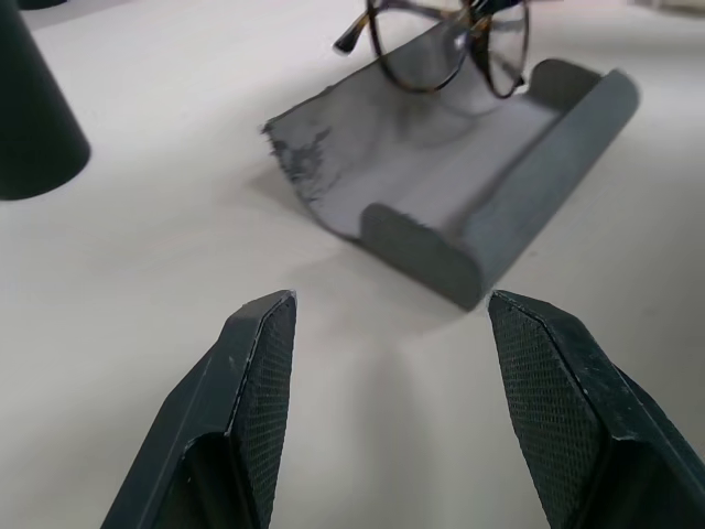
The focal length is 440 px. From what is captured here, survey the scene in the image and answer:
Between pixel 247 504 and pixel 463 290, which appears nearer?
pixel 247 504

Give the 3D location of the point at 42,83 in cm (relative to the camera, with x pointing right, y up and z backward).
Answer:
(-15.7, 9.2, -21.4)

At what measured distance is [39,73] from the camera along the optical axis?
0.697ft

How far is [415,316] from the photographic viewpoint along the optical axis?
0.161m

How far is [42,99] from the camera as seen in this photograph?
0.216 metres

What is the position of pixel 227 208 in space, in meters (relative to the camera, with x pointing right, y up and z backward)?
(-0.061, 0.028, -0.209)

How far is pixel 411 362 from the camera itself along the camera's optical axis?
147mm

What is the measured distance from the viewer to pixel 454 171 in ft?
0.703

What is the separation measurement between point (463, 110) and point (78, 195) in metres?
0.216

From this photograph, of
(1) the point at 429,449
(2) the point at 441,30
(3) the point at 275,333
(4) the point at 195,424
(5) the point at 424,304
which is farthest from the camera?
(2) the point at 441,30

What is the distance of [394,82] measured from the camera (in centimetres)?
21.0

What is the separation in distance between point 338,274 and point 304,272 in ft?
0.047

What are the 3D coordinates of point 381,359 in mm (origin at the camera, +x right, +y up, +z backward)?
(9, -32, -149)

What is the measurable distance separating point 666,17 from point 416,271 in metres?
0.304

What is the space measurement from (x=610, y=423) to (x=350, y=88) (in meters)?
0.180

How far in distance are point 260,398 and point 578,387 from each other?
0.050 meters

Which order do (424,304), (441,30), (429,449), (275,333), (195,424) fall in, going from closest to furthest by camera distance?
(195,424)
(275,333)
(429,449)
(424,304)
(441,30)

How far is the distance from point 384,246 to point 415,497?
0.307 ft

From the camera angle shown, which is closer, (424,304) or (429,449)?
(429,449)

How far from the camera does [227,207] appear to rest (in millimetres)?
209

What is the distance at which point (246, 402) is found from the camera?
6.5cm

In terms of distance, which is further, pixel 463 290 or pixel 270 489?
pixel 463 290

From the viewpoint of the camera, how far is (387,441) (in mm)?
128
